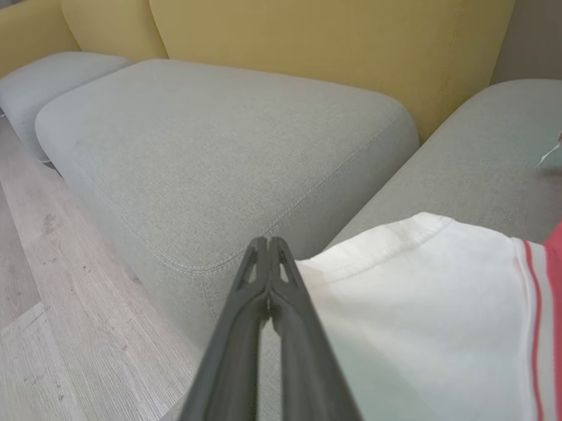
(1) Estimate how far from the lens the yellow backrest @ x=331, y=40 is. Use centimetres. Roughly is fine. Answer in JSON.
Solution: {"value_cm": 64}
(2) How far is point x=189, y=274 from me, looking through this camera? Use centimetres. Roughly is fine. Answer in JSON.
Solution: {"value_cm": 35}
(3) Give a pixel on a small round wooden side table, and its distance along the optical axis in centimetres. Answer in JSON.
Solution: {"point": null, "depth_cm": null}
